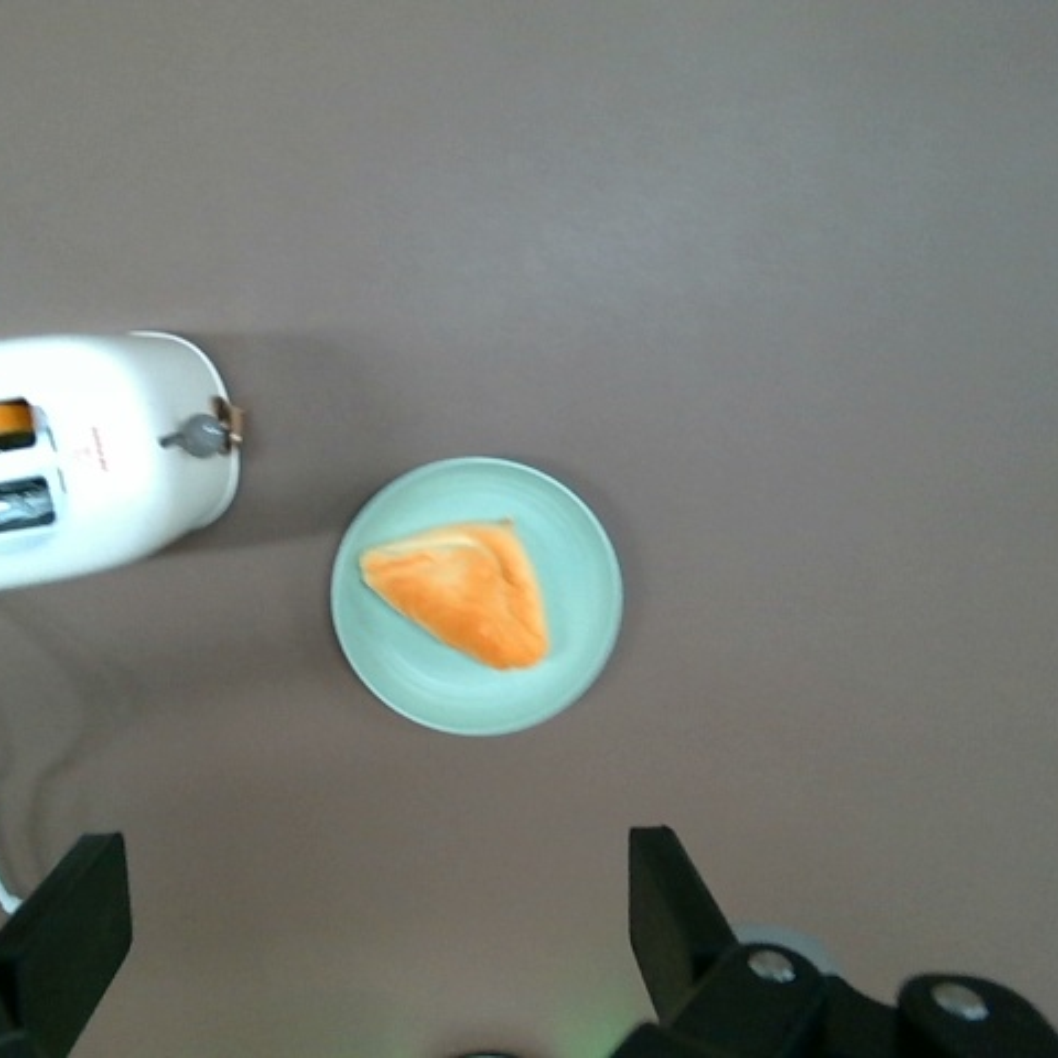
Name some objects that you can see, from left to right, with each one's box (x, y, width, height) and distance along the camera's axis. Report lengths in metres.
1. light green plate: [331, 458, 293, 278], 0.618 m
2. toasted bread slice: [359, 520, 190, 150], 0.565 m

